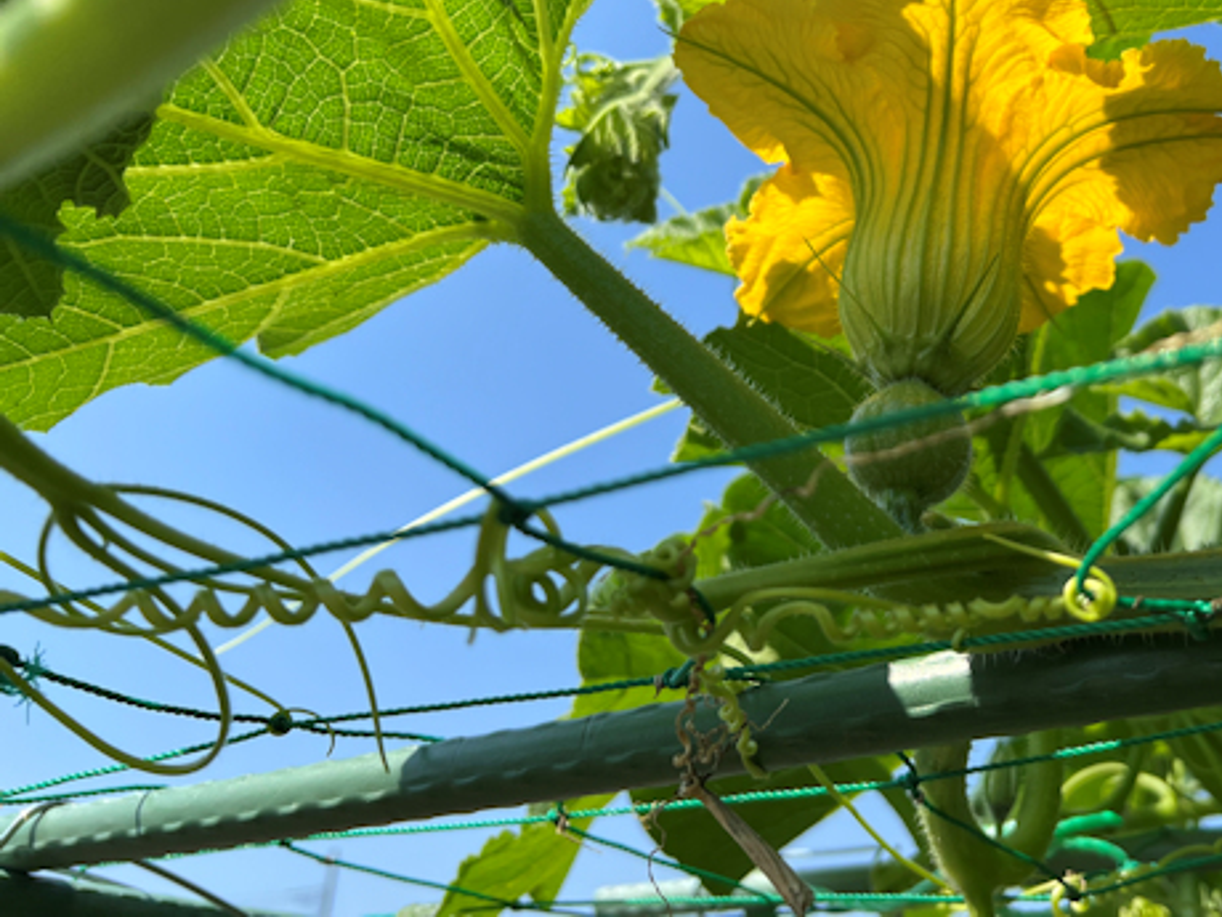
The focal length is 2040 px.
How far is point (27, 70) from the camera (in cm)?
26.4
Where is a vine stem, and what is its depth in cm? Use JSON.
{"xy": [707, 386], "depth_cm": 43.6}
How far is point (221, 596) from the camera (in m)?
0.376
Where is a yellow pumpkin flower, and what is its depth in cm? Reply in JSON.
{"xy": [947, 144], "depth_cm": 43.4}
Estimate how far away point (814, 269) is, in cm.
46.4
